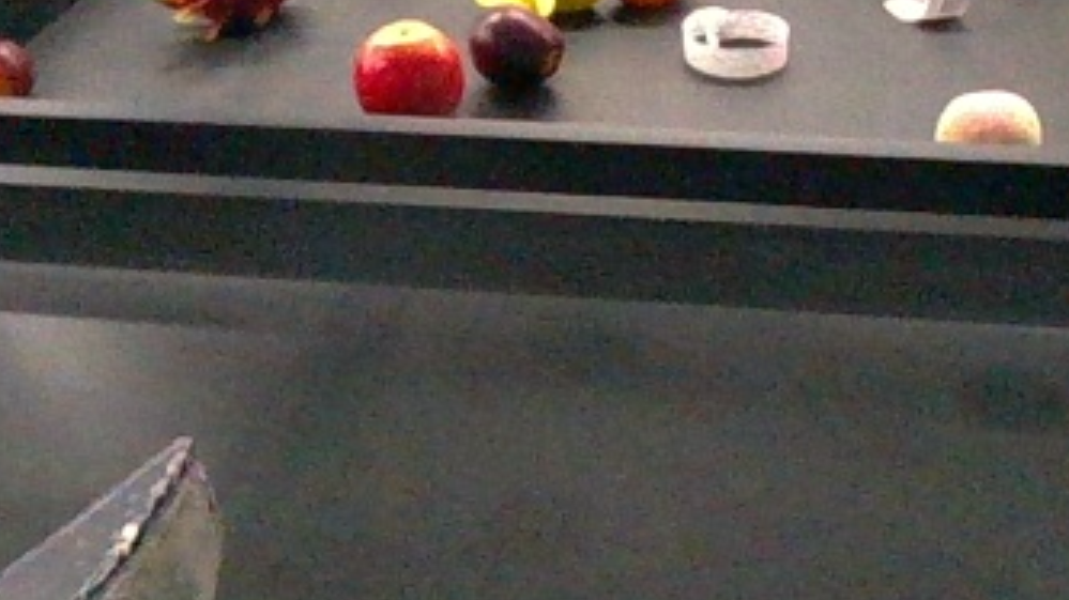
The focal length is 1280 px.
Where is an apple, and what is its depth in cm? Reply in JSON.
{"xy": [406, 59], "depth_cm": 107.1}
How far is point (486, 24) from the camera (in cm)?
115.5
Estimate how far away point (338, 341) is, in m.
0.846
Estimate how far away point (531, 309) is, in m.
0.873
